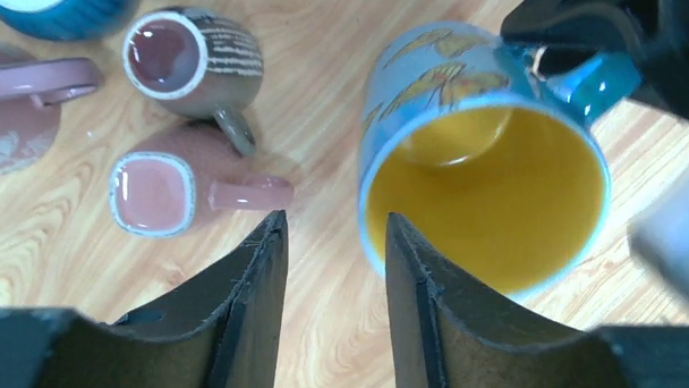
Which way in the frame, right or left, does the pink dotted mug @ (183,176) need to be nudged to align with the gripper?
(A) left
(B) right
B
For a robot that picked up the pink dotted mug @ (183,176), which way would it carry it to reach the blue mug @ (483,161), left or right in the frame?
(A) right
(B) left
A
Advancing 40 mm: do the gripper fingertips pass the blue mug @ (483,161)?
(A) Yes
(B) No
B
